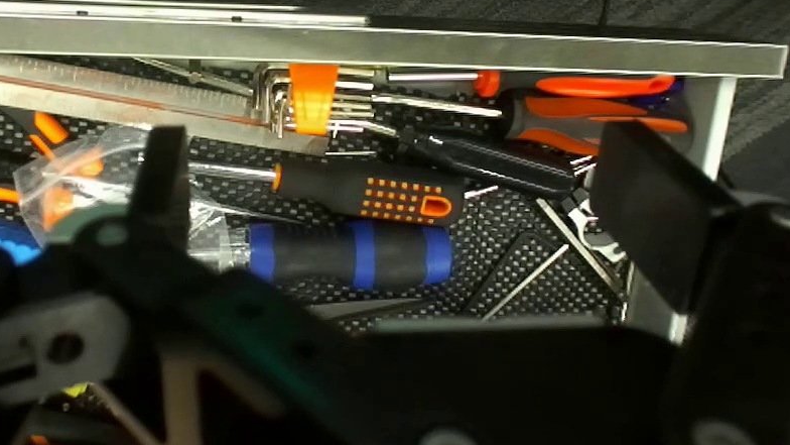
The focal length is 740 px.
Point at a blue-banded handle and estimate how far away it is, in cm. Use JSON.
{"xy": [349, 254], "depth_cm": 40.8}
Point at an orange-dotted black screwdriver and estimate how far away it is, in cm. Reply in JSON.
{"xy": [379, 188], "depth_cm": 40.2}
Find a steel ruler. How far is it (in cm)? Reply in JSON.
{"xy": [92, 94], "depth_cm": 37.3}
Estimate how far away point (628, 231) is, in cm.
14.9
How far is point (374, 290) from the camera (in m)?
0.443
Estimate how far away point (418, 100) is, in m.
0.395
